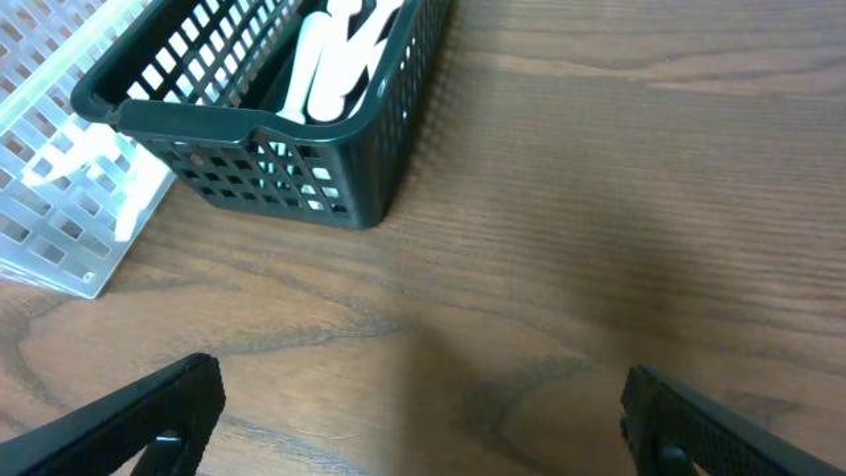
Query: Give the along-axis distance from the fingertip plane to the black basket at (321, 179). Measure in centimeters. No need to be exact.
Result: 10 centimeters
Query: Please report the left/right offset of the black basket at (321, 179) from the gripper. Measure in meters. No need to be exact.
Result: 0.04 meters left
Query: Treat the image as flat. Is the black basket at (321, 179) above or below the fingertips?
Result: above
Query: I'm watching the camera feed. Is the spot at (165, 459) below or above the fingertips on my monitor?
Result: below
